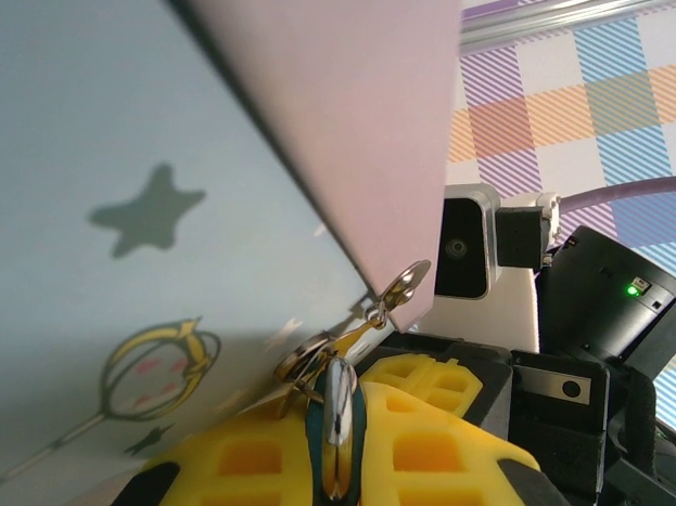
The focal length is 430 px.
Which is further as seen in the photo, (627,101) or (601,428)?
(627,101)

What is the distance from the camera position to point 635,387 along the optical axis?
214 millimetres

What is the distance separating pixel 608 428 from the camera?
0.684 ft

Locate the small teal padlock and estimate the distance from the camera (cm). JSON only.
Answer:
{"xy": [336, 431], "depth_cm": 6.4}

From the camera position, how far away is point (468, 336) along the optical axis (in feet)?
0.580

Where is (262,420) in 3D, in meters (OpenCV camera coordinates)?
(-0.013, 0.030, 0.075)

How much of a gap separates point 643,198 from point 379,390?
70.8 cm

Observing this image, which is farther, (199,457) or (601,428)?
(601,428)

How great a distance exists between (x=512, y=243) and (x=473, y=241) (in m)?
0.015

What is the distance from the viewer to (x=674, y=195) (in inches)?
24.42

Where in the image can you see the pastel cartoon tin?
[154,209]

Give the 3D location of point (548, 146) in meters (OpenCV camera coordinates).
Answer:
(0.330, -0.167, 0.668)

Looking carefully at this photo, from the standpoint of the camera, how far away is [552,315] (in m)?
0.218

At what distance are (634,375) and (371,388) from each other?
0.192 metres

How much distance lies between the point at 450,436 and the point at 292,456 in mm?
26

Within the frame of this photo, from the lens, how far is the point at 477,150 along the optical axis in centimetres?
69.1

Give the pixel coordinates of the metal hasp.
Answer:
(402,288)

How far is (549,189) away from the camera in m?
0.660

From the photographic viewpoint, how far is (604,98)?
0.658 meters

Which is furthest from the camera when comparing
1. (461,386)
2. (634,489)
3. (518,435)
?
(634,489)
